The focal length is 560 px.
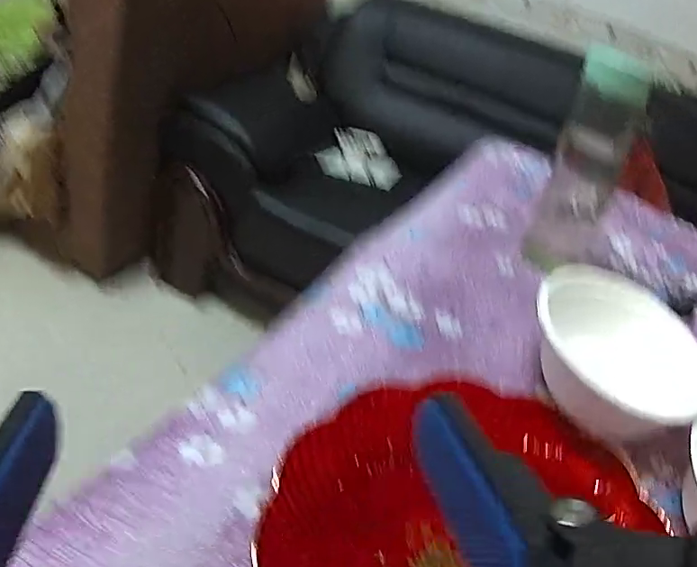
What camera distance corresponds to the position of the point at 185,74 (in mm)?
1289

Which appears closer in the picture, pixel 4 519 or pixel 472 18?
pixel 4 519

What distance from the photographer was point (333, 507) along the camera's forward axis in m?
0.231

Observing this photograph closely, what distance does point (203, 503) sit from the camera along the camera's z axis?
0.765 feet

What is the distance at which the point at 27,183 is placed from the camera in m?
1.313

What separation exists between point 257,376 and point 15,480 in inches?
9.30

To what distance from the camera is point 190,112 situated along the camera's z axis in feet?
4.248

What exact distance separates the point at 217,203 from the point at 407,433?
116.5cm

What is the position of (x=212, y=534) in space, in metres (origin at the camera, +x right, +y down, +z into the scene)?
(-0.055, 0.112, 0.221)

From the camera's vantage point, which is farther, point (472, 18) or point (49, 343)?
point (472, 18)

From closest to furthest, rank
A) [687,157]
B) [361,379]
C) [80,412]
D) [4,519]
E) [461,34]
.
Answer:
[4,519], [361,379], [80,412], [687,157], [461,34]

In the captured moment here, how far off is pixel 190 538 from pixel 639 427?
264 millimetres

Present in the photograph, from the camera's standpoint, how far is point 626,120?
16.89 inches

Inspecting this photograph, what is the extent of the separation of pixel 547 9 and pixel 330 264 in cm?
112.8

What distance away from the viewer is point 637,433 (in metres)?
0.308

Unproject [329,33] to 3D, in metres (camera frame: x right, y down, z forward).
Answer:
(-0.038, -0.776, 1.615)

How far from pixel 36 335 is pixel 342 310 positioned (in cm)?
119.1

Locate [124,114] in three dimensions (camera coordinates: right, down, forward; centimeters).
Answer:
(-52.0, -40.1, 118.9)

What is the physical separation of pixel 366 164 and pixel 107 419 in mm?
930

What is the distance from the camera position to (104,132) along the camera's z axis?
1.177 metres

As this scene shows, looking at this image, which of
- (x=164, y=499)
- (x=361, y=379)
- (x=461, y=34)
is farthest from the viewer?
(x=461, y=34)

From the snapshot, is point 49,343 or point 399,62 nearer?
point 49,343

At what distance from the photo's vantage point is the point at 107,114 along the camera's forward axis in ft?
3.766
